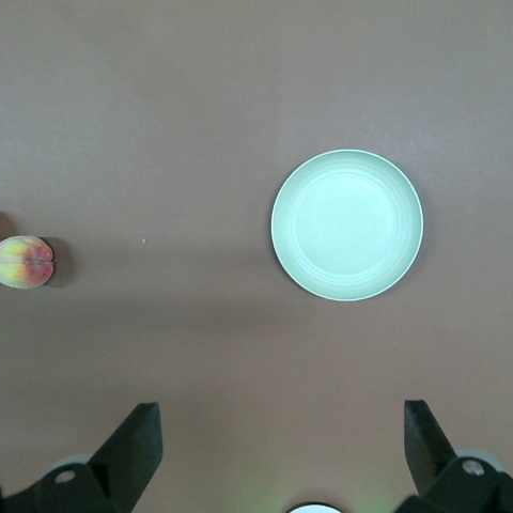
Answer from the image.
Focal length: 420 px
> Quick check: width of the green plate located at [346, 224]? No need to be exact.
Roughly 22 centimeters
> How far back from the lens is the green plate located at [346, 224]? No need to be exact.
Roughly 62 centimeters
